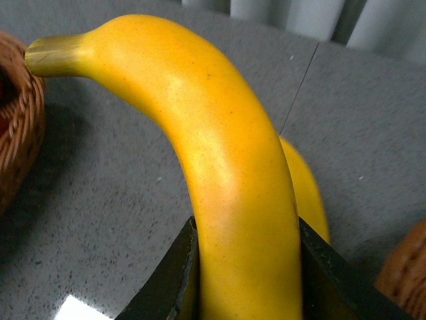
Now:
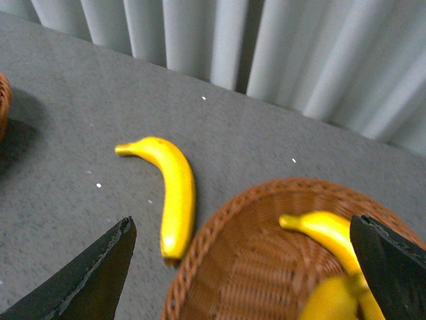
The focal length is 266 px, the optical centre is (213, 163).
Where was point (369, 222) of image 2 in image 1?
on the gripper
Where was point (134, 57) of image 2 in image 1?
[185, 4]
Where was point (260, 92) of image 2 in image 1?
[371, 40]
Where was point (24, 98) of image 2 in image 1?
[59, 77]
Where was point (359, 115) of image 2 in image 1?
out of view
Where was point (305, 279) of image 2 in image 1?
out of view
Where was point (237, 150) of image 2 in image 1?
[357, 132]
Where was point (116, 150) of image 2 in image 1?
hidden
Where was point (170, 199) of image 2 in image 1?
hidden
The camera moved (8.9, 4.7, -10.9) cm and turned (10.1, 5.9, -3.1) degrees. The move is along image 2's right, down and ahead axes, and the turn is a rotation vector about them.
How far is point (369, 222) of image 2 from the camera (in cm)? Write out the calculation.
Same point in image 1: it moves with the camera, so can't triangulate
Estimated depth ≈ 9.1 cm
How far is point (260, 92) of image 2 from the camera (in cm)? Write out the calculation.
Same point in image 1: (371, 40)
Lens distortion: small
With the camera's turn undone = (371, 40) rotated by (-10.1, -5.9, 3.1) degrees = (333, 105)
Disparity in x = 333 - 260 = 73 px
Pixels from centre = 333 - 213 = 120 px
Depth = (focal length × move right - pixels from centre × move ahead) / disparity = (266 × 8.9 - 120 × (-10.9)) / 73 = (2367.4 - (-1308)) / 73 = 3675.4 / 73 = 50.3 cm
